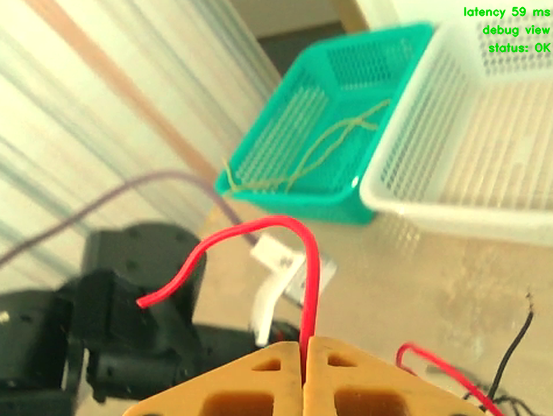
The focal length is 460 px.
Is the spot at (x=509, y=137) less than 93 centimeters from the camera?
Yes
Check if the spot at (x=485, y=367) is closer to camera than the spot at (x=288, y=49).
Yes
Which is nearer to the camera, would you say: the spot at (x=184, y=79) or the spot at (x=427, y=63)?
The spot at (x=427, y=63)
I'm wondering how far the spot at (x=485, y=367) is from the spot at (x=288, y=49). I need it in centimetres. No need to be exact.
282 centimeters
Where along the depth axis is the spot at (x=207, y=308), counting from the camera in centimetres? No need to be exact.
72 centimeters
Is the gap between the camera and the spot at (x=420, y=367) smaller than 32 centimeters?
No
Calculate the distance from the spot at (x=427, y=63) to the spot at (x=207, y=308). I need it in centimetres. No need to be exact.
48 centimeters
